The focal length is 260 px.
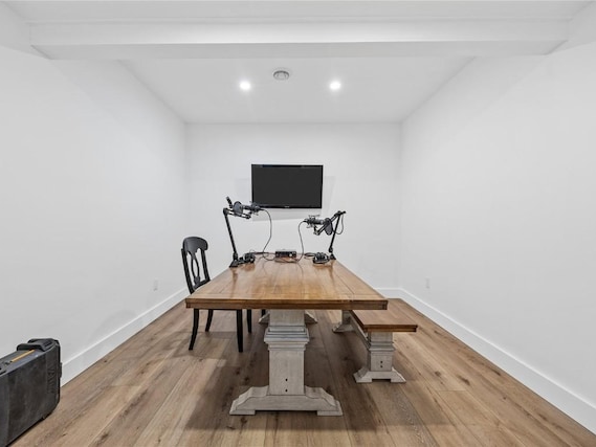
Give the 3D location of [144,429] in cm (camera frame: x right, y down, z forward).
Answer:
(-83, 110, 139)

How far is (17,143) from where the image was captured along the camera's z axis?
4.98 feet

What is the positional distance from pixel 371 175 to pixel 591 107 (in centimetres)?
240

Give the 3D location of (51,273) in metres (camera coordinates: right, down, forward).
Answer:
(-1.66, 0.34, 1.72)

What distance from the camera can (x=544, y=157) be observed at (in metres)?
1.80

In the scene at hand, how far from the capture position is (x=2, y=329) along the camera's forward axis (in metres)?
1.44

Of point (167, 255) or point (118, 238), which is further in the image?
point (167, 255)

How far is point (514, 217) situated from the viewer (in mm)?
2009

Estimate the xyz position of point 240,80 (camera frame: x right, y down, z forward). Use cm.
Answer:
(-59, -145, 266)

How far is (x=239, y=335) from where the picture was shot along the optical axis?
220 centimetres

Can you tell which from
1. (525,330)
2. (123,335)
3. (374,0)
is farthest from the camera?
(123,335)

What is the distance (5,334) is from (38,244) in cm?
53

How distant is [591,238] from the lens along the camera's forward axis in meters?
1.55

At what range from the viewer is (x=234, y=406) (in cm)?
152

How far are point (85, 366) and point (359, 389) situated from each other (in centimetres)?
202

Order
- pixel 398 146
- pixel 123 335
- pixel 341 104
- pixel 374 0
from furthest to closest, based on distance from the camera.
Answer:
pixel 398 146 > pixel 341 104 > pixel 123 335 > pixel 374 0

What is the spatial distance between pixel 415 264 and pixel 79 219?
357 centimetres

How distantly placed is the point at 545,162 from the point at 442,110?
1383 millimetres

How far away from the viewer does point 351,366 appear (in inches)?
80.9

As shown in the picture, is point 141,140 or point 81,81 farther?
point 141,140

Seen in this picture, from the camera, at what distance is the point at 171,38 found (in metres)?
1.64

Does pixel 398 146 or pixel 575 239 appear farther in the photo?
pixel 398 146

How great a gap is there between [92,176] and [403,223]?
11.9ft
